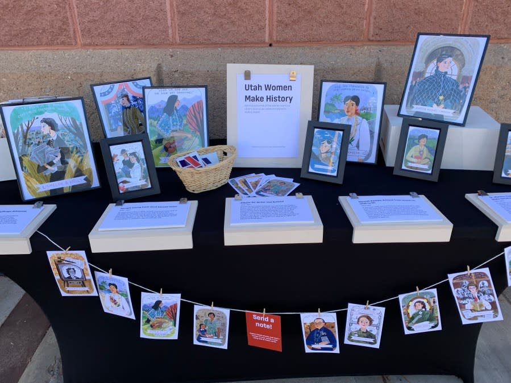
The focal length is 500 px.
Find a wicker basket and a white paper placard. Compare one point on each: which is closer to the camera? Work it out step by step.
Wicker basket: pixel (207, 172), depth: about 156.2 cm
White paper placard: pixel (269, 113), depth: about 173.5 cm
Compare the depths: 156.2 < 173.5
Closer to the camera: wicker basket
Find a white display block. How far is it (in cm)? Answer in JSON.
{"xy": [458, 140], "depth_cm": 169.7}
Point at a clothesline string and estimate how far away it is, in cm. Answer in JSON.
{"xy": [257, 312], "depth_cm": 155.9}
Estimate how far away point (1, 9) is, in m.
1.86
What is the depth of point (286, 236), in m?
1.41
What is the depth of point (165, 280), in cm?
149.7
